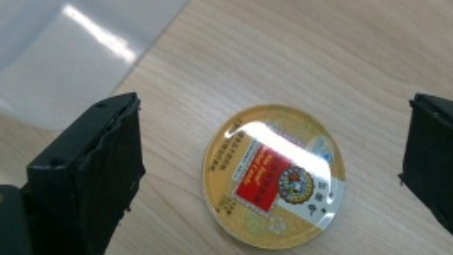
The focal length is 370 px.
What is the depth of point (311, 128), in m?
0.184
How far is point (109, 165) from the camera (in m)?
0.077
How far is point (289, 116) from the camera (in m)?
0.186
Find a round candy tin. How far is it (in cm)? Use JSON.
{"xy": [272, 170], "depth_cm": 17.7}
